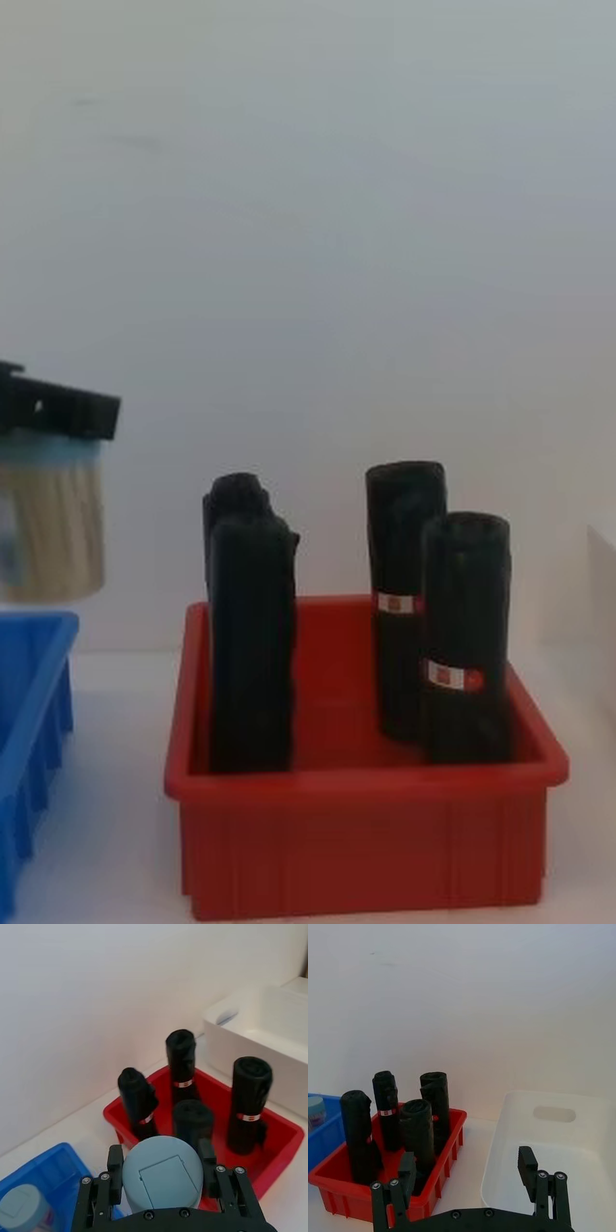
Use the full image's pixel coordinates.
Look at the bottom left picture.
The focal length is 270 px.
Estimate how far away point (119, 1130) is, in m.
0.394
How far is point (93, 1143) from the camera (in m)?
0.468
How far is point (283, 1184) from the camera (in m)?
0.375
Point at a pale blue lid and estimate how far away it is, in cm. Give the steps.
Pixel: (160, 1171)
Edges: (122, 1176), (202, 1169)
Size in pixels = √((202 - 122)² + (1176 - 1169)²) = 80 px
True size ≈ 5.0 cm
Depth = focal length × true size / size in pixels = 270 × 5.0 / 80 = 16.9 cm
